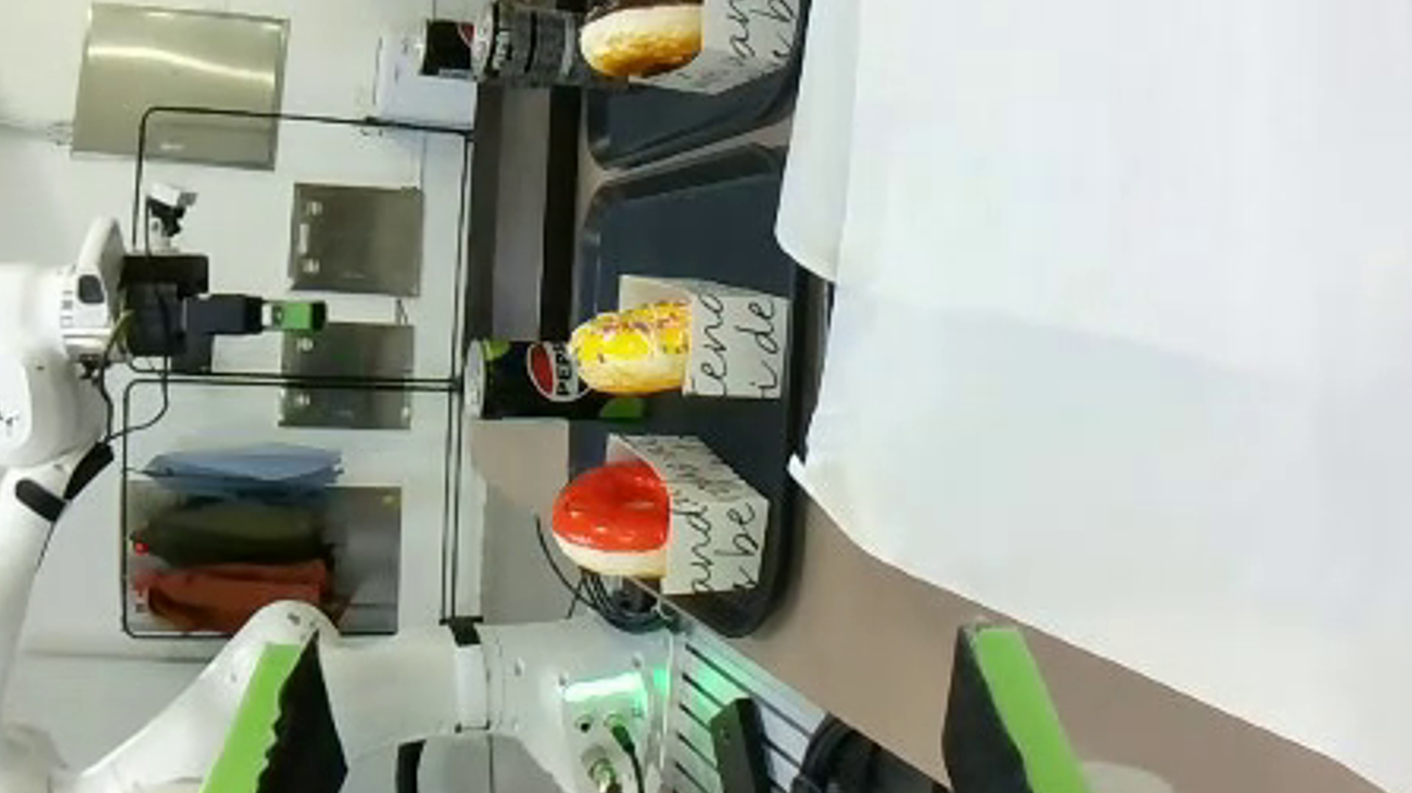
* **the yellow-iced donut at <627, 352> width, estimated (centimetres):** 4.1
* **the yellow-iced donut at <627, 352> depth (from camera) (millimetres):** 560
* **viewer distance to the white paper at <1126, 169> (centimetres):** 33.3
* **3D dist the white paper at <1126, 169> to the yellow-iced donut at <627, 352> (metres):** 0.282
